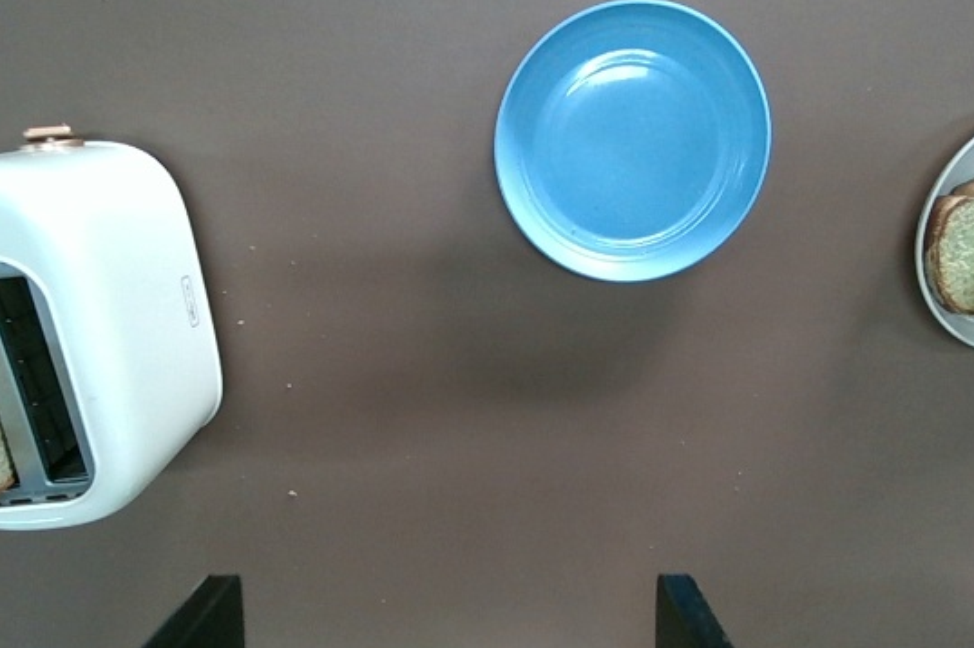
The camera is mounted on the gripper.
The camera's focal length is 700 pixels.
jaws-to-white toaster at [58, 239] translation (centimeters; count right and up and forward as positive): [-22.9, +8.9, +22.4]
the blue plate at [632, 134] offset left or right of the fingertips (centimeters; positive means right): +11.0
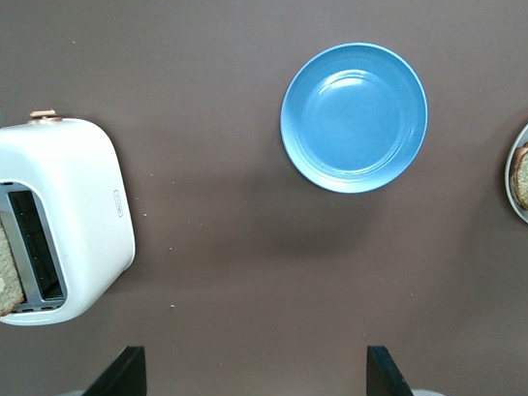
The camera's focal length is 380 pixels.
jaws-to-white toaster at [48, 171] translation (centimeters; use signs: + is right and up and forward): [-22.9, +8.4, +22.6]
the blue plate at [354, 106] offset left or right of the fingertips (centimeters; count right as positive): +11.0
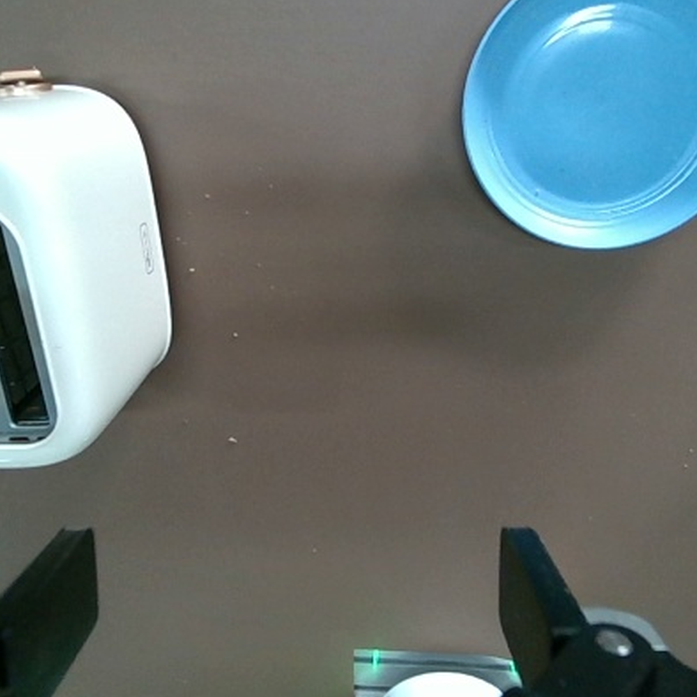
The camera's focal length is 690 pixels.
jaws-to-blue plate at [614, 85] translation (centimeters; positive means right and up and forward): [+19.9, +17.2, +32.8]
the toaster at [22, 183] offset left or right of the fingertips (centimeters; positive means right): -16.3
